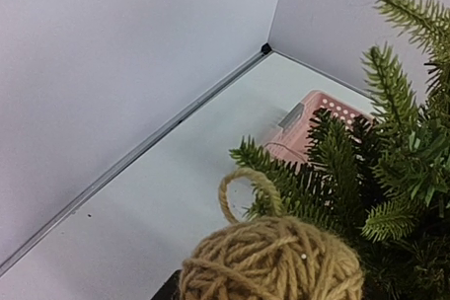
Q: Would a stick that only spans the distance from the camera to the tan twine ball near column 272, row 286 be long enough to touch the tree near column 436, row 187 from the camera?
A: no
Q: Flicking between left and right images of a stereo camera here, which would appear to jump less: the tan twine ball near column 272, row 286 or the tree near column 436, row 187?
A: the tree
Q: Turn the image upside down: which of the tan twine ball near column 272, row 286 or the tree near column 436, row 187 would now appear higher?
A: the tan twine ball
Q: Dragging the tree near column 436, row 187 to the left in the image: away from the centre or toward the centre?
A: toward the centre
